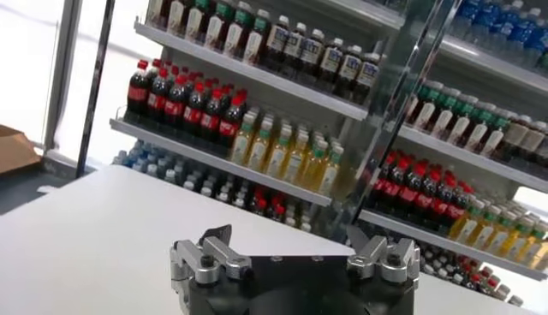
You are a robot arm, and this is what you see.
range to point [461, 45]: 1.016 m
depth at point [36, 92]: 1.686 m
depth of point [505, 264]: 1.155 m
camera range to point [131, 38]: 1.549 m
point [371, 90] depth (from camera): 1.058 m
